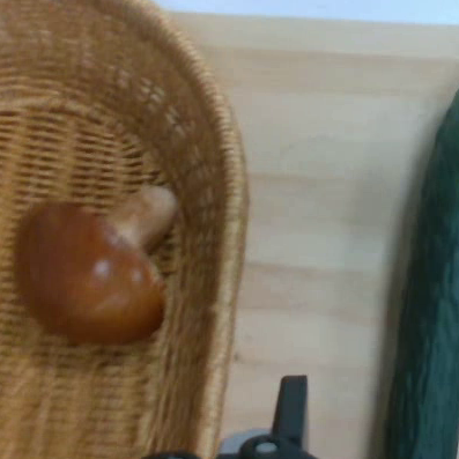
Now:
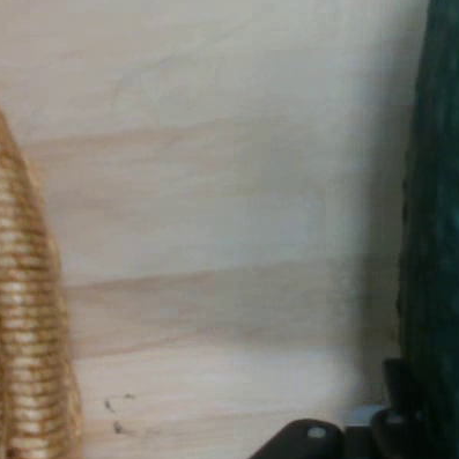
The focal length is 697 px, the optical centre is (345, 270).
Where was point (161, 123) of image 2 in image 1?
[306, 174]
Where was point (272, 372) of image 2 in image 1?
[341, 341]
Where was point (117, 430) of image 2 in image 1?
[235, 358]
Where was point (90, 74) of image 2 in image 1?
[270, 139]
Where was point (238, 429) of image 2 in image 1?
[312, 374]
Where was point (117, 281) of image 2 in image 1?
[257, 264]
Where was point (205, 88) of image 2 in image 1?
[337, 159]
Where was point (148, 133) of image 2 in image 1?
[297, 179]
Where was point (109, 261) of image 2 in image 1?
[255, 251]
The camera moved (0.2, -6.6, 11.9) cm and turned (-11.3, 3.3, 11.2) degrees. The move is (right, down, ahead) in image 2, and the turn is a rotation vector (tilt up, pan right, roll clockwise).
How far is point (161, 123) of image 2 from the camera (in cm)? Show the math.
In image 1: (306, 174)
Lens distortion: small
With the camera's turn undone = (306, 174) rotated by (11.3, -3.3, -11.2) degrees = (230, 42)
Disparity in y = 42 − 123 = -81 px
Pixels from centre = 42 − 270 = -228 px
Depth = (focal length × move down − pixels from centre × move ahead) / disparity = (697 × (-6.6) − (-228) × 11.9) / (-81) = (-4600.2 − (-2713.2)) / (-81) = -1887 / (-81) = 23.3 cm
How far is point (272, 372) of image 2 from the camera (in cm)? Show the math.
In image 1: (341, 341)
Lens distortion: small
With the camera's turn undone = (341, 341) rotated by (11.3, -3.3, -11.2) degrees = (301, 207)
Disparity in y = 207 − 372 = -165 px
Pixels from centre = 207 − 270 = -63 px
Depth = (focal length × move down − pixels from centre × move ahead) / disparity = (697 × (-6.6) − (-63) × 11.9) / (-165) = (-4600.2 − (-749.7)) / (-165) = -3850.5 / (-165) = 23.3 cm
